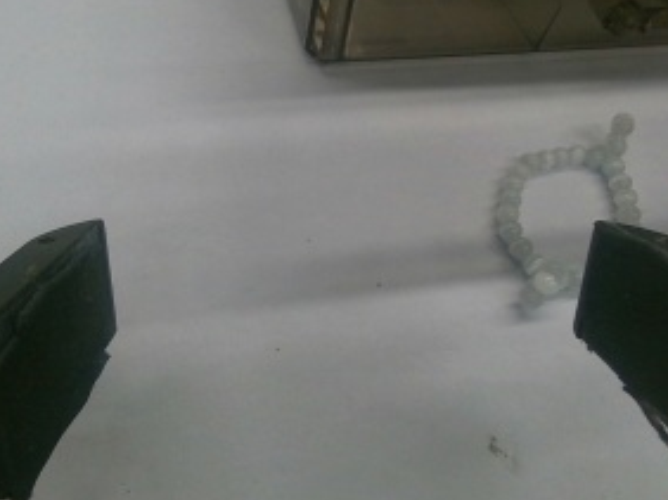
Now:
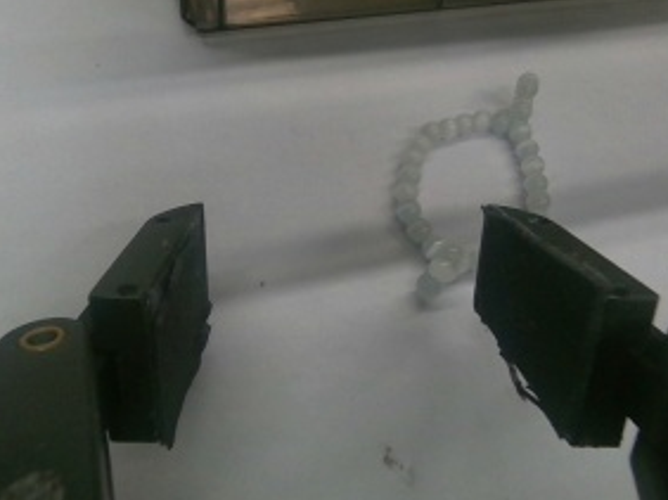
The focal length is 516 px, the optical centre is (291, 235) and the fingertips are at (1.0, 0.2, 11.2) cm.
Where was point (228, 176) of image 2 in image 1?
[346, 190]
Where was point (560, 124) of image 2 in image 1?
[652, 162]
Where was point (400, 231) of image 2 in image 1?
[501, 249]
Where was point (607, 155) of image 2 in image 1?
out of view
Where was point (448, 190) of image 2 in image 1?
[546, 215]
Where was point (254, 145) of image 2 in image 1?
[369, 164]
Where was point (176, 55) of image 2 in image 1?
[298, 82]
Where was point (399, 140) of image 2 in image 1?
[499, 168]
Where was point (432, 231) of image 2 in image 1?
[533, 249]
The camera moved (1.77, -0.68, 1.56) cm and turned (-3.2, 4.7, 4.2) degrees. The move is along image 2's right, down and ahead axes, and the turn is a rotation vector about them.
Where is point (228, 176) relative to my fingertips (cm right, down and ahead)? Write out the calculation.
Match in image 1: (346, 190)
Lens distortion: small
Without the rotation = (346, 190) rotated by (3.2, -4.7, -4.2) degrees = (299, 159)
Parallax in x = 299 - 228 = 71 px
Pixels from centre = 299 - 291 = 8 px
Depth = (focal length * move right - pixels from centre * move ahead) / parallax = (516 * 1.77 - 8 * 1.56) / 71 = (913.32 - 12.48) / 71 = 900.84 / 71 = 12.7 cm
Right of the camera = (x - centre x) * depth / focal length = (228 - 291) * 12.7 / 516 = -1.6 cm
Down from the camera = (y - centre y) * depth / focal length = (176 - 235) * 12.7 / 516 = -1.5 cm
From the fingertips = (right, down, depth) - fingertips = (-1.6, -1.5, 12.7) - (1.0, 0.2, 11.2) = (-2.6, -1.7, 1.5) cm
Would closing now pinch that exact spot? no
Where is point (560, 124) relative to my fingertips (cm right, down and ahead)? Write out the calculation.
Match in image 1: (652, 162)
Lens distortion: small
Without the rotation = (652, 162) rotated by (3.2, -4.7, -4.2) degrees = (589, 113)
Parallax in x = 589 - 560 = 29 px
Pixels from centre = 589 - 291 = 298 px
Depth = (focal length * move right - pixels from centre * move ahead) / parallax = (516 * 1.77 - 298 * 1.56) / 29 = (913.32 - 464.88) / 29 = 448.44 / 29 = 15.5 cm
Right of the camera = (x - centre x) * depth / focal length = (560 - 291) * 15.5 / 516 = 8.1 cm
Down from the camera = (y - centre y) * depth / focal length = (124 - 235) * 15.5 / 516 = -3.3 cm
From the fingertips = (right, down, depth) - fingertips = (8.1, -3.3, 15.5) - (1.0, 0.2, 11.2) = (7.1, -3.5, 4.3) cm
Would closing now pinch that exact spot? no
